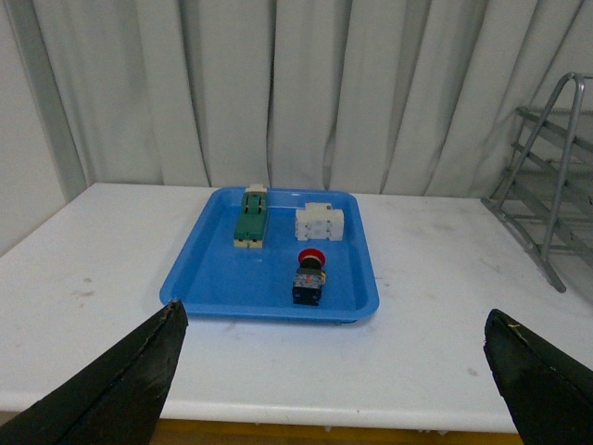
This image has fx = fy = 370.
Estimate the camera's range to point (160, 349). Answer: 0.084 metres
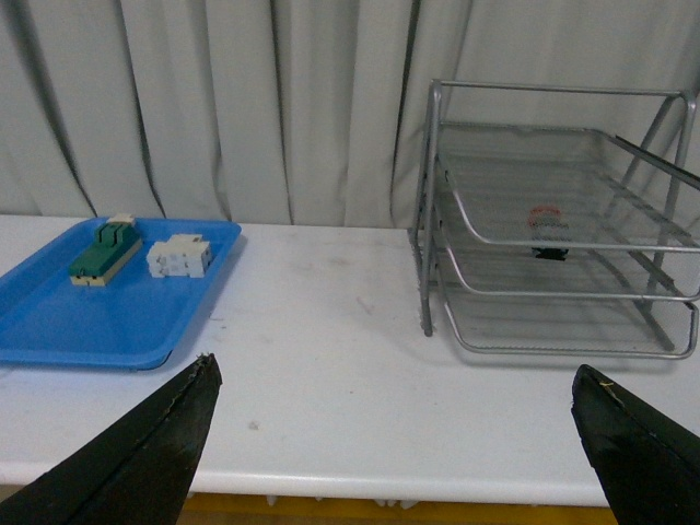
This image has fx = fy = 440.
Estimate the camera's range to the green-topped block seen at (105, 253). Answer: 0.626 metres
